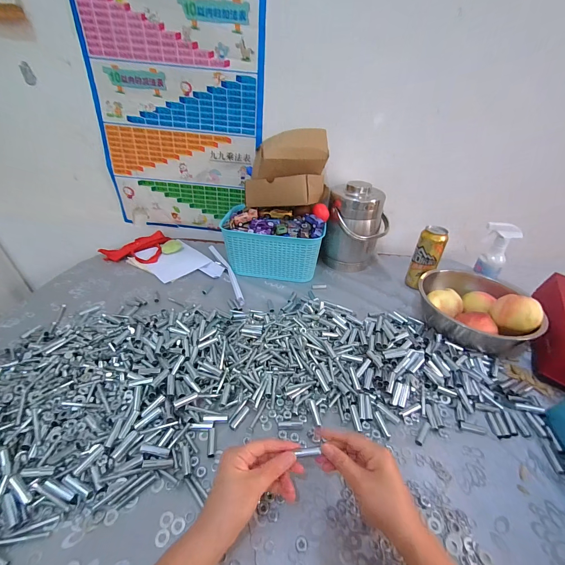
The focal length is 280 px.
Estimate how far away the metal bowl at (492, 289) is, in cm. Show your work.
Opposite edges: (418, 285), (547, 330)
Actual size: about 30.2 cm
Apparent size = sqrt((547 - 418)^2 + (330 - 285)^2) = 137 px
Depth = focal length * actual size / apparent size = 280 * 30.2 / 137 = 61.7 cm
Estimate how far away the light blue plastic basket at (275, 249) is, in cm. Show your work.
Opposite edges: (219, 225), (320, 249)
Actual size: about 29.0 cm
Apparent size = sqrt((320 - 219)^2 + (249 - 225)^2) = 104 px
Depth = focal length * actual size / apparent size = 280 * 29.0 / 104 = 78.1 cm
